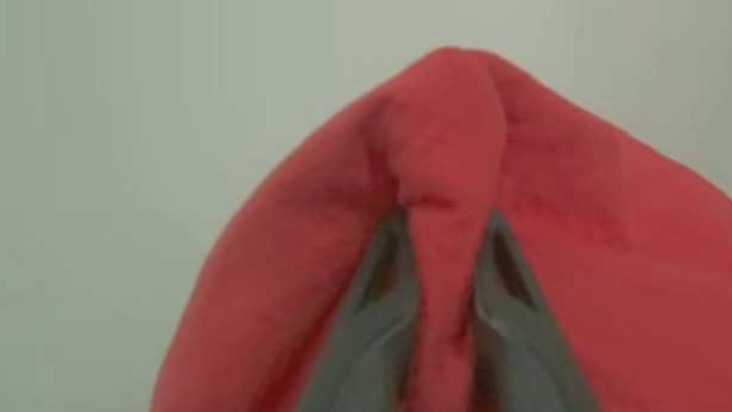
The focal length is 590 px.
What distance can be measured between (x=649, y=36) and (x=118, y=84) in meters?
0.553

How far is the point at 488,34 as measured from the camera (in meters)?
0.514

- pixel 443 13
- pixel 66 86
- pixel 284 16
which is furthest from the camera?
pixel 443 13

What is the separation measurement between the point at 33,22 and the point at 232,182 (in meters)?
0.157

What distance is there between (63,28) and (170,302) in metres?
0.196

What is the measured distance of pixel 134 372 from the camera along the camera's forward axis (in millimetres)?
437

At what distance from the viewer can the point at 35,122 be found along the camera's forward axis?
0.357m

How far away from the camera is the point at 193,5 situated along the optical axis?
38.3 centimetres

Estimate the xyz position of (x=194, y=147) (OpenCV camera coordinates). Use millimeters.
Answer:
(-117, -40, 410)

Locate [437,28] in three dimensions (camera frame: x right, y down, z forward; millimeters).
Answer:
(59, -149, 485)

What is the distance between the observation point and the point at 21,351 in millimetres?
393

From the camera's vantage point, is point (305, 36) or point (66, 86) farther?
point (305, 36)

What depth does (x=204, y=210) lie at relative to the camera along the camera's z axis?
427 mm

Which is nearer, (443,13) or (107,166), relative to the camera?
(107,166)

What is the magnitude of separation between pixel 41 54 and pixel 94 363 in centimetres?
20.6

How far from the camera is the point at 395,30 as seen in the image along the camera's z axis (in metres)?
0.464

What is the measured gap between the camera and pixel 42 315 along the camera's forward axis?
1.290ft
